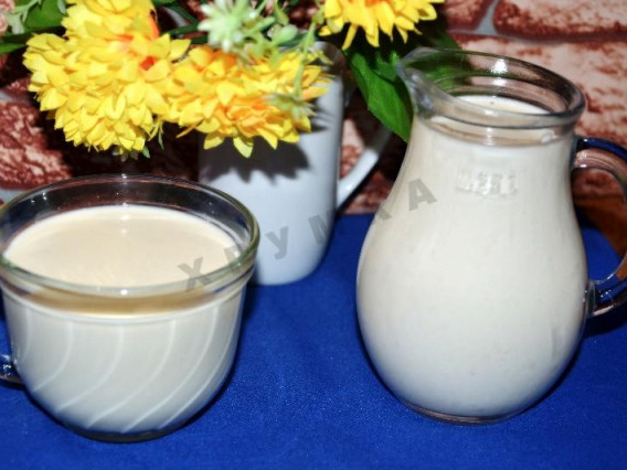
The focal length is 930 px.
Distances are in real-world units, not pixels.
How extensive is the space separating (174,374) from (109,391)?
0.14ft

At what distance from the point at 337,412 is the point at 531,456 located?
141 millimetres

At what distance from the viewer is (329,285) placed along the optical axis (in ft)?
2.75

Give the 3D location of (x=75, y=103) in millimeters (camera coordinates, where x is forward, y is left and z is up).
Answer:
(607, 156, 87)

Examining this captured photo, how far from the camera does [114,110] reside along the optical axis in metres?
0.60

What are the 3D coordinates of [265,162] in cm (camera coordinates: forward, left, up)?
(76, 4, 6)

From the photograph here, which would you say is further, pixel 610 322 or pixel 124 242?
pixel 610 322

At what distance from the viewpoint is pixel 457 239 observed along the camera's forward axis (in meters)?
0.60

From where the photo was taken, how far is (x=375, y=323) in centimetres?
64

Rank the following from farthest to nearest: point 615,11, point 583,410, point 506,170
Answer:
point 615,11, point 583,410, point 506,170

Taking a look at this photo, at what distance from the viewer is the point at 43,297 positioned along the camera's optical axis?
1.84 ft

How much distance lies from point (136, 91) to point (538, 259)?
281mm

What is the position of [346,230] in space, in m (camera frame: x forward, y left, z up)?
(0.93, -0.03, 0.01)

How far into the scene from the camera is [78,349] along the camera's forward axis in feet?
1.87

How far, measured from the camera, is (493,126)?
1.86 feet

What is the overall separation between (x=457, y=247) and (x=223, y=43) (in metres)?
0.20

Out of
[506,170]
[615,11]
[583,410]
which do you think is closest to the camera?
[506,170]

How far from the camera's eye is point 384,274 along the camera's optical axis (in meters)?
0.63

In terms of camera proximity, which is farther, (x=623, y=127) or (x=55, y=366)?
(x=623, y=127)

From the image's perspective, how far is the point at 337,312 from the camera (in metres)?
0.80

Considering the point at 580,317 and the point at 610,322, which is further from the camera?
the point at 610,322

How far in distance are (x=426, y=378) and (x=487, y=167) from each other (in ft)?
0.51

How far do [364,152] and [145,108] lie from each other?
0.87ft
